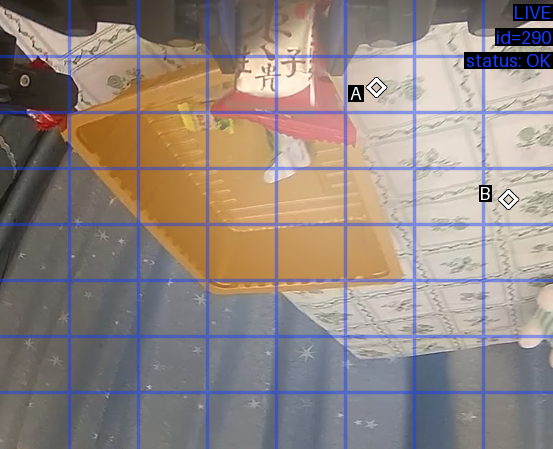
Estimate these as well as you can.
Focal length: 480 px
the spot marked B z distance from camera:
41.6cm
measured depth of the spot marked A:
34.2cm
